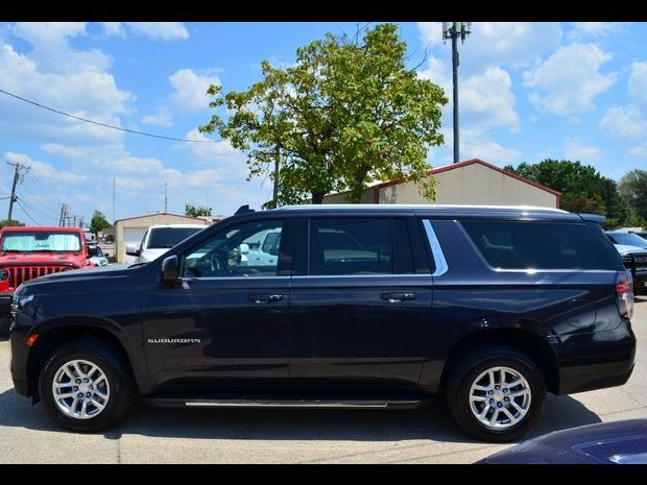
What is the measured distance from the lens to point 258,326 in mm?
4828

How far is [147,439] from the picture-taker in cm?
482

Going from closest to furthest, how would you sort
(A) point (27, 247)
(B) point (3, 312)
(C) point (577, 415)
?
(C) point (577, 415)
(B) point (3, 312)
(A) point (27, 247)

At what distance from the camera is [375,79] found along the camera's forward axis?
20.0 meters

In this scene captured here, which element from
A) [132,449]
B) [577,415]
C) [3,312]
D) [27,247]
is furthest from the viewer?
[27,247]

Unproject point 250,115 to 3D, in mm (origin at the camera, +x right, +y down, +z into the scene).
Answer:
(-2759, -4845, 22035)

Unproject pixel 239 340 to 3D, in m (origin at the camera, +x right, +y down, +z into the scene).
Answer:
(-0.70, 0.82, 4.84)

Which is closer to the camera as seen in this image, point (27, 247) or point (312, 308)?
point (312, 308)

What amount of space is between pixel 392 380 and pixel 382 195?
19216 millimetres

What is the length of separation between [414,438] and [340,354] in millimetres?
985

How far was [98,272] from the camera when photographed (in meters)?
5.16

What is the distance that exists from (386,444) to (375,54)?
19087 mm

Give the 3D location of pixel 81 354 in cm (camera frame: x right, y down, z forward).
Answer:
(-206, 95, 492)

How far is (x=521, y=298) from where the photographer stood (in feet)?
16.0

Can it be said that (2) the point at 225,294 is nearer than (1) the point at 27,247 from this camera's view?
Yes

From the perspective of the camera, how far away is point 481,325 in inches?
190

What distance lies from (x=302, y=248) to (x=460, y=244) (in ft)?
4.53

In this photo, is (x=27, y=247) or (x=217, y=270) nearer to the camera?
(x=217, y=270)

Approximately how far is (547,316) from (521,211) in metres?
0.97

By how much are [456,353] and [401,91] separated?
16895 millimetres

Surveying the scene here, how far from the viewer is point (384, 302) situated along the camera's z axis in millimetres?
4828

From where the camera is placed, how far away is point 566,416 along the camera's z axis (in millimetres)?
5530

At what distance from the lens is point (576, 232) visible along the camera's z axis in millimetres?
5160
